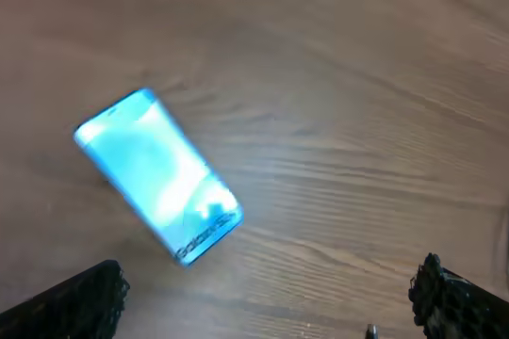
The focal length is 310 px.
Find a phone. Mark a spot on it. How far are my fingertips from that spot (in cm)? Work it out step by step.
Where the fingertips would meet: at (272, 278), depth ≈ 9.5 cm
Phone: at (133, 140), depth ≈ 27.4 cm
Ahead = object depth - fingertip depth = 27.4 - 9.5 = 17.9 cm
Right of the fingertips ≈ -12.7 cm
Down from the fingertips ≈ -6.0 cm
Distance = √(ahead² + right² + down²) = √(17.9² + (-12.7)² + (-6.0)²) = 22.8 cm
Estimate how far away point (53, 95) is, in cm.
26.6
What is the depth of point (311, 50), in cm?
34.9
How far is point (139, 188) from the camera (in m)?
0.274
